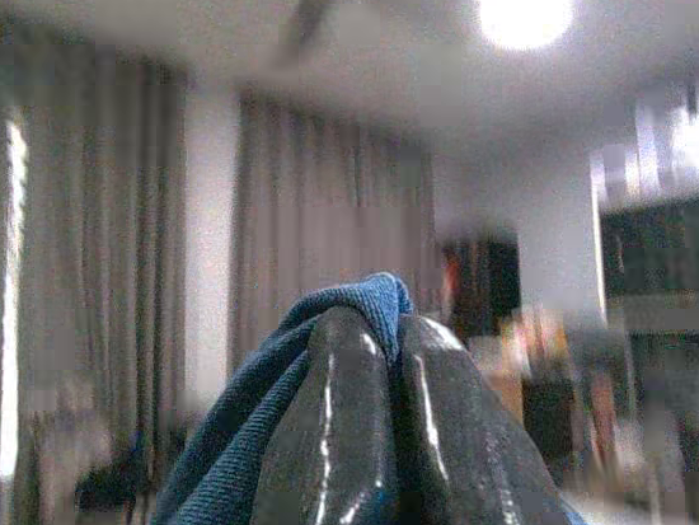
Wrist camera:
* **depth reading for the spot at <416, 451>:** 6.5 cm
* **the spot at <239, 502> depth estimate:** 7.5 cm
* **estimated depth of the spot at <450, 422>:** 6.3 cm
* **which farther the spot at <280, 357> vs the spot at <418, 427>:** the spot at <280, 357>
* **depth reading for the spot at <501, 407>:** 6.8 cm
